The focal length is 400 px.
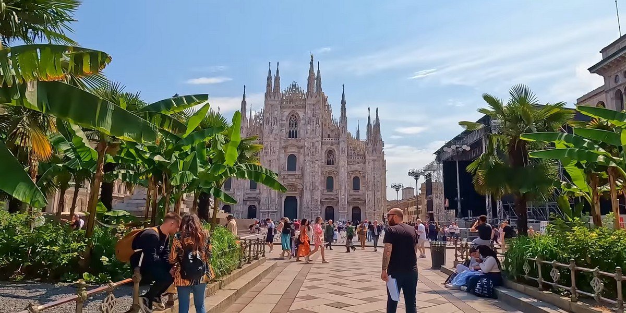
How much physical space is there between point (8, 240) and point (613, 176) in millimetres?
11198

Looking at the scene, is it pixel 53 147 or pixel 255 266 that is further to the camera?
pixel 255 266

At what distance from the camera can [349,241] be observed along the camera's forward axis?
17.1 metres

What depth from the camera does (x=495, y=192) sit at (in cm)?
961

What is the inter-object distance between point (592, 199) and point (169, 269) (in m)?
8.90

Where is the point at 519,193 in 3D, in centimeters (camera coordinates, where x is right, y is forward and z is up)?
(474, 906, -84)

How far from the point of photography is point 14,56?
3582mm

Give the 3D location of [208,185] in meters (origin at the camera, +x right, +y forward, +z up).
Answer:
(-2.27, 8.62, -0.63)

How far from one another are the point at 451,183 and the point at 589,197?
2279 centimetres

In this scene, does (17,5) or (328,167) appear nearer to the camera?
(17,5)

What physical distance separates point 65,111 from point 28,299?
9.40 feet

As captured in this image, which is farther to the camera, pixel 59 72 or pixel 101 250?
pixel 101 250

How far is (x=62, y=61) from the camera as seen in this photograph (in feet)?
15.9

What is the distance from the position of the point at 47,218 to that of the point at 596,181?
41.8 feet

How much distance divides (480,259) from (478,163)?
3354mm

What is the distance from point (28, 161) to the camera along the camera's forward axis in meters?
9.12

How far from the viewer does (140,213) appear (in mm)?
14383

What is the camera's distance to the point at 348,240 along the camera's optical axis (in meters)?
17.1

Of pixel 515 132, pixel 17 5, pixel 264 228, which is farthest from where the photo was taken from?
pixel 264 228

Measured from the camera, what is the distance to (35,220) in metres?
8.45

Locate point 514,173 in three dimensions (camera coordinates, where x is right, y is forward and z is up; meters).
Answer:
(4.61, 9.05, -0.39)

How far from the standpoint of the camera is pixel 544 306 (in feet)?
17.7

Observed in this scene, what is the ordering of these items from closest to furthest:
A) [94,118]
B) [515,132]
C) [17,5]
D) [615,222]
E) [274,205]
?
[94,118] < [17,5] < [615,222] < [515,132] < [274,205]
